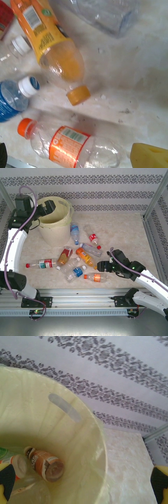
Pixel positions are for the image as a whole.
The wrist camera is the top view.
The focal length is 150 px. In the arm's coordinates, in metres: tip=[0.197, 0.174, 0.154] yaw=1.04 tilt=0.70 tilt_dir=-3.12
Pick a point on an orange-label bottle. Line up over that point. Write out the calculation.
Orange-label bottle: at (71, 147)
Where the gripper would land: (106, 128)
Offset right in the image ≈ -0.033 m
Offset up in the image ≈ -0.018 m
Image right, in the arm's axes = (cos(yaw), sin(yaw)) = (cos(1.04), sin(1.04)) = (0.506, 0.862)
Image up, in the arm's axes = (-sin(yaw), cos(yaw)) = (-0.862, 0.506)
Move = offset right × image right + offset up × image up = -0.033 × (0.506, 0.862) + (-0.018) × (-0.862, 0.506) = (-0.001, -0.038) m
Target = tip + move = (0.197, 0.174) + (-0.001, -0.038) = (0.196, 0.136) m
Length of the move = √((-0.001)² + (-0.038)²) = 0.038 m
Lined up to begin with (within 0.02 m)? 0.038 ≥ 0.02, so no
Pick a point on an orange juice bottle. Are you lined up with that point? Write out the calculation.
Orange juice bottle: at (56, 50)
Where the gripper would land: (106, 128)
Offset right in the image ≈ -0.052 m
Offset up in the image ≈ 0.107 m
Image right, in the arm's axes = (cos(yaw), sin(yaw)) = (cos(1.04), sin(1.04)) = (0.506, 0.862)
Image up, in the arm's axes = (-sin(yaw), cos(yaw)) = (-0.862, 0.506)
Move = offset right × image right + offset up × image up = -0.052 × (0.506, 0.862) + 0.107 × (-0.862, 0.506) = (-0.119, 0.009) m
Target = tip + move = (0.197, 0.174) + (-0.119, 0.009) = (0.078, 0.183) m
Length of the move = √((-0.119)² + 0.009²) = 0.119 m
Lined up (within 0.02 m)? 0.119 ≥ 0.02, so no
